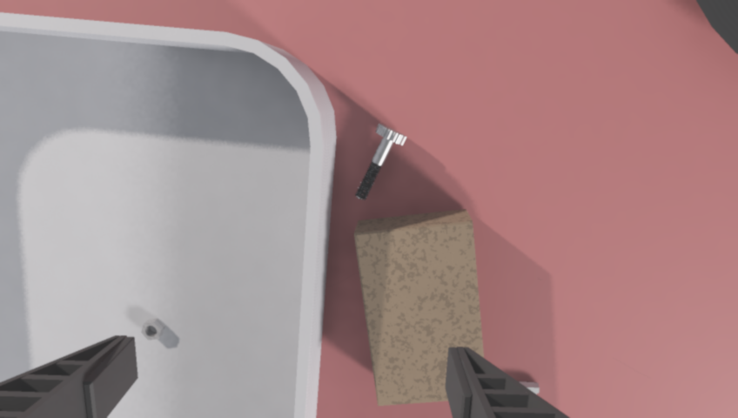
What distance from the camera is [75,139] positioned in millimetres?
244

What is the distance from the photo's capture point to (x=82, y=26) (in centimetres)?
19.3

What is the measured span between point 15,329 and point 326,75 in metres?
0.219

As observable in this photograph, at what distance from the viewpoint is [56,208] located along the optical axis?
0.829ft

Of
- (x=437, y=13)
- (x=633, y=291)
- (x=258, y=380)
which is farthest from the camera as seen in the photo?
(x=258, y=380)

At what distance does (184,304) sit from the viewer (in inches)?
10.25

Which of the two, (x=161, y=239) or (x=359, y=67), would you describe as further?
(x=161, y=239)

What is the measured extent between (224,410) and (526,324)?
0.170 meters

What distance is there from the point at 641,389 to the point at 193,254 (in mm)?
242

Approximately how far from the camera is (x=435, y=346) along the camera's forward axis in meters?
0.233

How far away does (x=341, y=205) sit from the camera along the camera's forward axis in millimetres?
246

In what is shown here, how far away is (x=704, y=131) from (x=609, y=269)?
76mm

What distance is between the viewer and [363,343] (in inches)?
10.32

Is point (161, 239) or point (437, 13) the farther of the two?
point (161, 239)

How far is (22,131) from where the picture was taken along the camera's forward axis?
0.803 feet

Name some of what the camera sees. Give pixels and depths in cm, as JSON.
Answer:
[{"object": "bolt", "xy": [379, 158], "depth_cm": 22.9}, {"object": "tray", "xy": [165, 212], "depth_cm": 24.9}, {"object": "nut", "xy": [150, 332], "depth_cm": 26.3}, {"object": "box", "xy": [418, 300], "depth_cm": 22.8}]

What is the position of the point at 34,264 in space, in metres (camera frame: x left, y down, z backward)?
(0.176, 0.029, -0.261)

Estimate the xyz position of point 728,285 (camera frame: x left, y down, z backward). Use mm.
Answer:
(-176, 37, -242)
